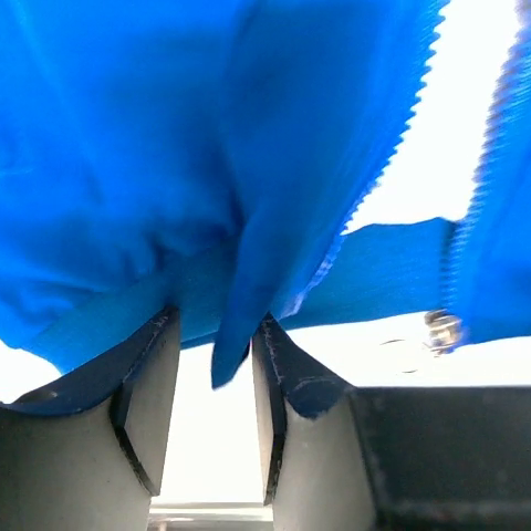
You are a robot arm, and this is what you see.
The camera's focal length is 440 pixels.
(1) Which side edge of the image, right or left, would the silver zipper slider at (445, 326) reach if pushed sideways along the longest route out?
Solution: left
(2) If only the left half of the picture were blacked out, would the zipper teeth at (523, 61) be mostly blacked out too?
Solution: no
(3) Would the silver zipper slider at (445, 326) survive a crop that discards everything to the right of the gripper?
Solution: no
